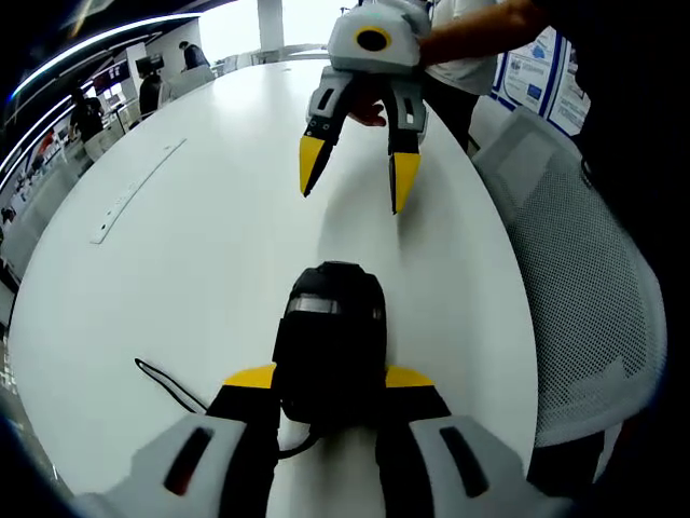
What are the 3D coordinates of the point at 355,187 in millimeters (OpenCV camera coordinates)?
(22, -88, 257)

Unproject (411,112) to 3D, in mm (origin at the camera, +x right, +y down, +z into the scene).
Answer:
(63, -126, 155)

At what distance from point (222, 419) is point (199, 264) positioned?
0.171 meters

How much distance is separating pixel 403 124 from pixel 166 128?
68.8cm

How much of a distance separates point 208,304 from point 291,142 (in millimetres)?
274

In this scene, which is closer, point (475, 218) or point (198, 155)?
point (475, 218)

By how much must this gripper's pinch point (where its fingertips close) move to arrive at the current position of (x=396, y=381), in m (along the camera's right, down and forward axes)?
(0.022, -0.007, -0.029)

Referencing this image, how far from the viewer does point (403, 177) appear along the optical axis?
0.159m

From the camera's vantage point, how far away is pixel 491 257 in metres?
0.207

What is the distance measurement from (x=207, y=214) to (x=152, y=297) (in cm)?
11.3

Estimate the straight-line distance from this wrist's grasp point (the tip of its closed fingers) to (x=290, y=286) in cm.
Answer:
8.8

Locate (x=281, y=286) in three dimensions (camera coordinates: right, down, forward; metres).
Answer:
(-0.045, 0.020, 0.183)

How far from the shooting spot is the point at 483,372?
14.2 centimetres

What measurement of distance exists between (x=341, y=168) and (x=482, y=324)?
0.242m

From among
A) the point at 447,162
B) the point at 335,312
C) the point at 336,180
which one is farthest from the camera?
the point at 447,162

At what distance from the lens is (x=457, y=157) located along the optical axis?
0.326 m

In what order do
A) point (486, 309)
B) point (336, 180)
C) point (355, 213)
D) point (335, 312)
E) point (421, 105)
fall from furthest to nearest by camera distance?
point (336, 180), point (355, 213), point (486, 309), point (421, 105), point (335, 312)

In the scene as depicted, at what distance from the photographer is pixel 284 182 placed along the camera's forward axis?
25.9 centimetres

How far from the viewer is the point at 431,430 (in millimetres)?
53

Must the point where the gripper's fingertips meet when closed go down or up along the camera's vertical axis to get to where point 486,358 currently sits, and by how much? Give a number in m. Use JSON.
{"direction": "down", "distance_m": 0.023}

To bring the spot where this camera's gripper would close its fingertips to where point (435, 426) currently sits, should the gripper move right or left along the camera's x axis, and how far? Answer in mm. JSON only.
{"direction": "right", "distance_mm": 29}

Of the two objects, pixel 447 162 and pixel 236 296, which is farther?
pixel 447 162

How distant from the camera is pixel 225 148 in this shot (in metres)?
0.320

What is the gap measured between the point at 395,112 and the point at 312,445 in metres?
0.258

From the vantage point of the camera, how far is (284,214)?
229 millimetres

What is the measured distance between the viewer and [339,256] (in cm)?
20.1

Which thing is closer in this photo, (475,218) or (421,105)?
(421,105)
